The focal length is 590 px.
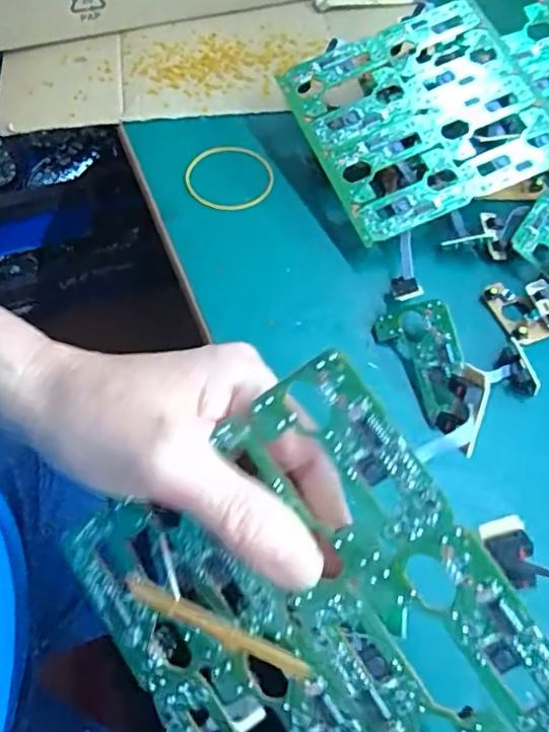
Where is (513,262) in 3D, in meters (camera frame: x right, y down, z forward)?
(0.147, -0.065, 0.367)

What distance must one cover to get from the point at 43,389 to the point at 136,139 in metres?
0.240

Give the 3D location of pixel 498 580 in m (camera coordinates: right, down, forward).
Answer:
(0.069, 0.065, 0.200)

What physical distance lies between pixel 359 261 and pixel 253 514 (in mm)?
204

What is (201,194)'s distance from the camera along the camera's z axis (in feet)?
1.224

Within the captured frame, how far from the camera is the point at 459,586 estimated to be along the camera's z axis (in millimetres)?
204

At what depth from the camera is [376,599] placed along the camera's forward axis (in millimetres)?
211

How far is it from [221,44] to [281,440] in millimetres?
355

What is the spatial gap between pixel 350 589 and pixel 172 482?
0.071m

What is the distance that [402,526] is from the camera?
206mm

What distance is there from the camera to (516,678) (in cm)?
20.4

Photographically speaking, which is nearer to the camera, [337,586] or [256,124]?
[337,586]

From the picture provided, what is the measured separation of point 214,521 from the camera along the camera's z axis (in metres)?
0.200

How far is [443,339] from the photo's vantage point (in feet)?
1.055

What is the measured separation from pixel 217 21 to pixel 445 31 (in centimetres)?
18.1

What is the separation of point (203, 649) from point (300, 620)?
39 millimetres

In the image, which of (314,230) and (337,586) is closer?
(337,586)

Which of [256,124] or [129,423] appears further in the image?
[256,124]

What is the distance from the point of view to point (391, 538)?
0.680ft

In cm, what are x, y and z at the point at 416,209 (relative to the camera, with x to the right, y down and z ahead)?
(8.4, -9.3, 34.6)

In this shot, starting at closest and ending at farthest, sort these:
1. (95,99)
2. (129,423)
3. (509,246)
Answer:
(129,423)
(509,246)
(95,99)

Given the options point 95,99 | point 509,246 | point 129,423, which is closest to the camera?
point 129,423

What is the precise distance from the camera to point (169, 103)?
39.8cm
